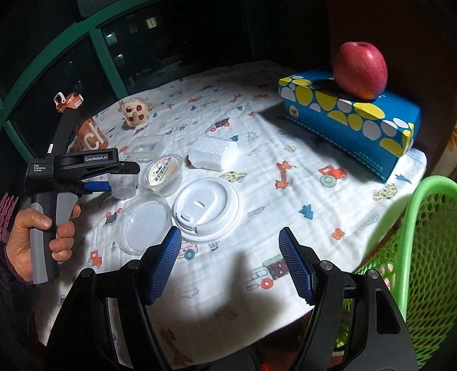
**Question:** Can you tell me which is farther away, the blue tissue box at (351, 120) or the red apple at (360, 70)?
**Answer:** blue tissue box

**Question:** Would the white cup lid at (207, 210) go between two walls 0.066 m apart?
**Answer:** No.

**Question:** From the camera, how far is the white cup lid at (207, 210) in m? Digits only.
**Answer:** 0.201

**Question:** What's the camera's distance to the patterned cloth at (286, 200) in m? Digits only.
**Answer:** 0.202

